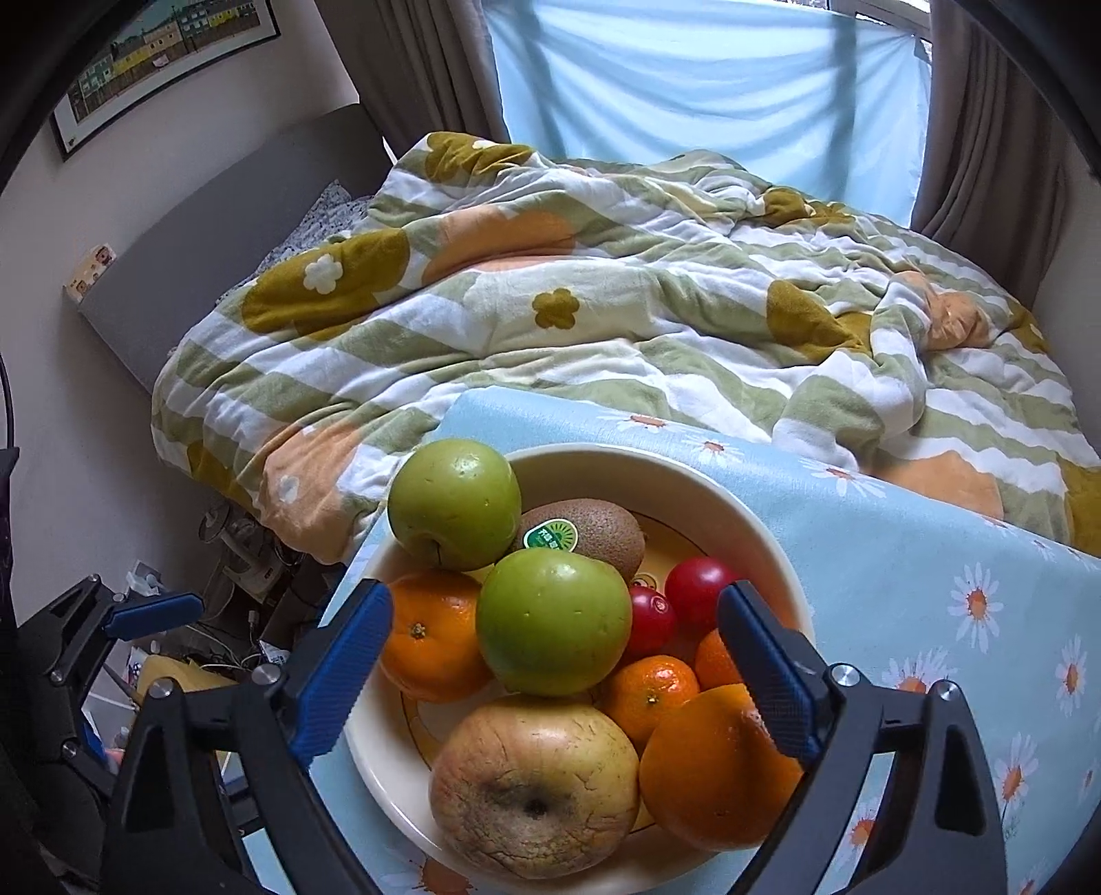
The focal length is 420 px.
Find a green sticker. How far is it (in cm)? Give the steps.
Pixel: (556, 533)
Edge pixels: (527, 531), (577, 535)
Span in pixels = √((577 − 527)² + (535 − 531)²) = 50 px
Real span ≈ 2.0 cm
Distance = focal length × real span / span in pixels = 420 × 2.0 / 50 = 16.8 cm
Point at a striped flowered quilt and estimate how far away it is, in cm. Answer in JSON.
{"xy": [693, 290], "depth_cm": 53.1}
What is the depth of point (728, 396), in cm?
45.0
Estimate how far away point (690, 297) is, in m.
0.531
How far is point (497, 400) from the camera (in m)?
0.282
